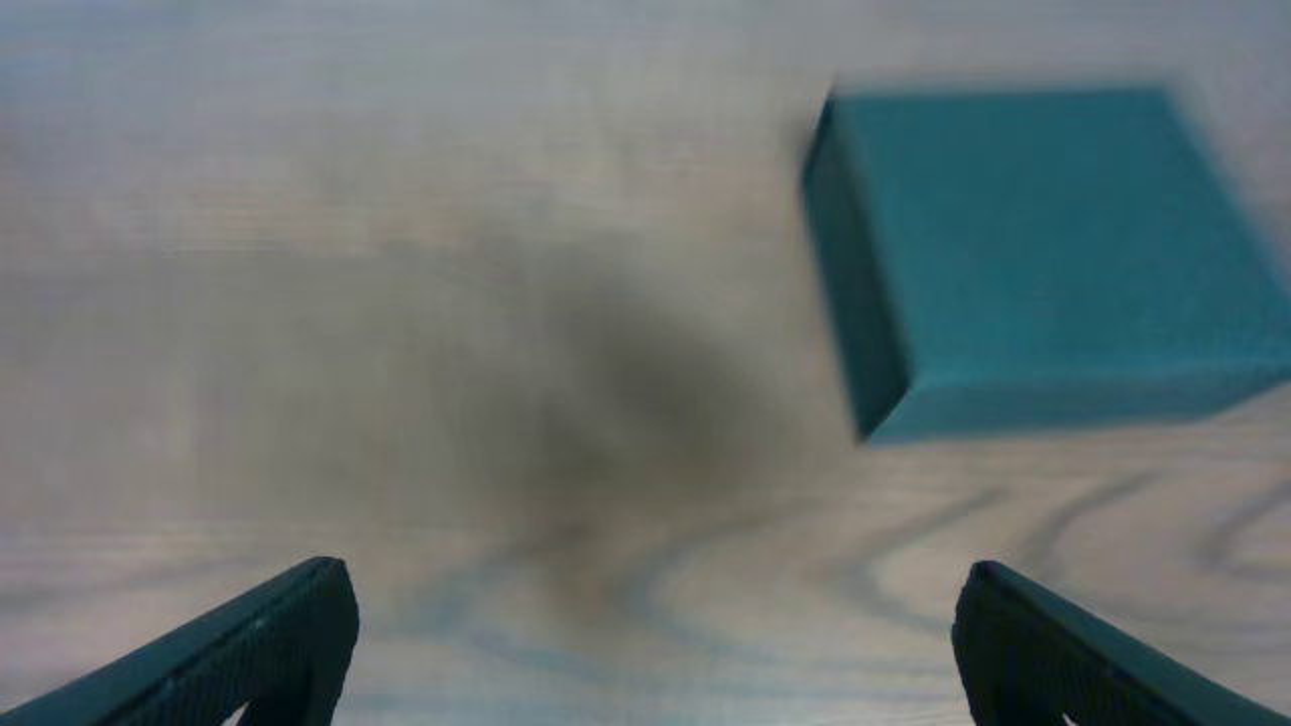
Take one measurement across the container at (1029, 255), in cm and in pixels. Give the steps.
True span ≈ 18.8 cm
Opposite edges: (1033, 91), (1062, 426)
Span in pixels = √((1062 − 1033)² + (426 − 91)²) = 336 px
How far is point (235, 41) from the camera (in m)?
0.478
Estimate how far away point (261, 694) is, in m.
0.078
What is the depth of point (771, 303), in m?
0.395
